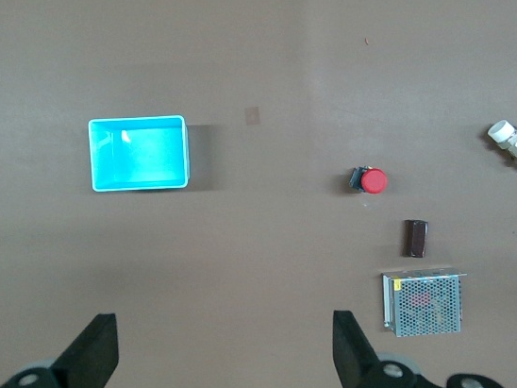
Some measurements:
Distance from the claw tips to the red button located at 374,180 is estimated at 43.6 centimeters.
